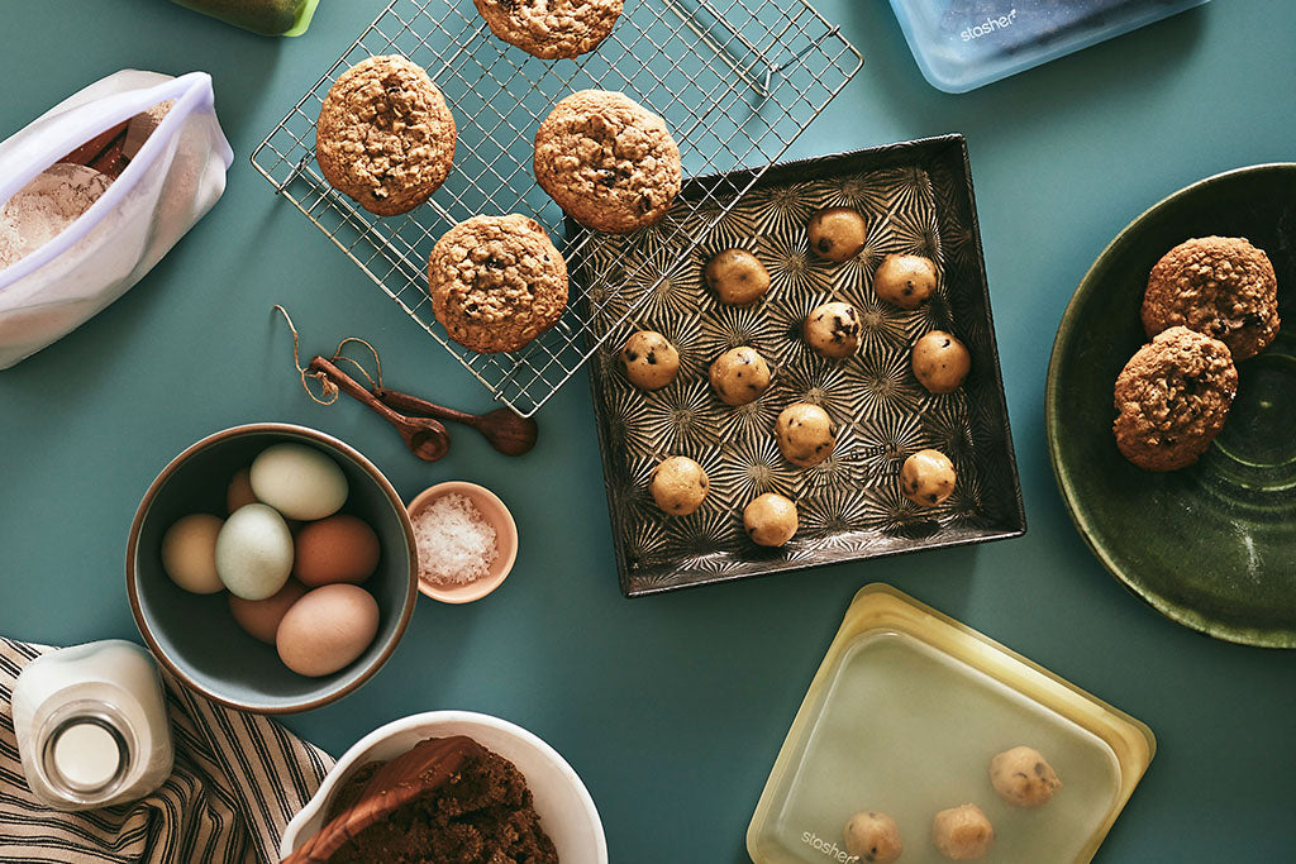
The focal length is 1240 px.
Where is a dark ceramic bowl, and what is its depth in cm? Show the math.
Pixel: (209, 615)
Opposite edges: (130, 610), (411, 533)
Size in pixels = sqrt((411 - 130)**2 + (610 - 533)**2) = 291 px
Physical size ~ 15.3 cm
Depth = focal length * physical size / size in pixels = 1240 * 15.3 / 291 = 65.2 cm
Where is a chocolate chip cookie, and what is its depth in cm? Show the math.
Pixel: (385, 135)
Opposite edges: (379, 57), (391, 215)
Size in pixels = sqrt((391 - 379)**2 + (215 - 57)**2) = 158 px
Physical size ~ 8.2 cm
Depth = focal length * physical size / size in pixels = 1240 * 8.2 / 158 = 64.4 cm
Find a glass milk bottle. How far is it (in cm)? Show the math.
Pixel: (93, 725)
Opposite edges: (90, 644), (95, 807)
Size in pixels = sqrt((95 - 90)**2 + (807 - 644)**2) = 163 px
Physical size ~ 8.8 cm
Depth = focal length * physical size / size in pixels = 1240 * 8.8 / 163 = 66.9 cm
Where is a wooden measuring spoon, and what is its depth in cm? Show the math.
Pixel: (487, 424)
Opposite edges: (370, 391), (534, 439)
Size in pixels = sqrt((534 - 370)**2 + (439 - 391)**2) = 171 px
Physical size ~ 10.2 cm
Depth = focal length * physical size / size in pixels = 1240 * 10.2 / 171 = 74.0 cm
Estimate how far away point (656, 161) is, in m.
0.654
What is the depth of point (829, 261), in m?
0.744
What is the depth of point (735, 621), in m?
0.766
